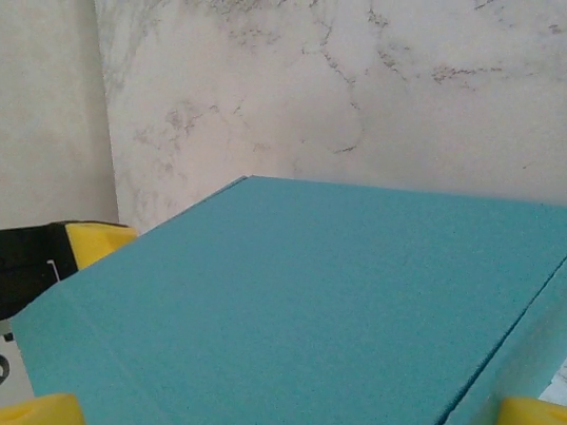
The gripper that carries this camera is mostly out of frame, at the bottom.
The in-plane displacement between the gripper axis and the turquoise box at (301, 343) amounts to 0.3 centimeters right and 0.5 centimeters up.
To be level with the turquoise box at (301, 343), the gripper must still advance 2.1 centimeters.
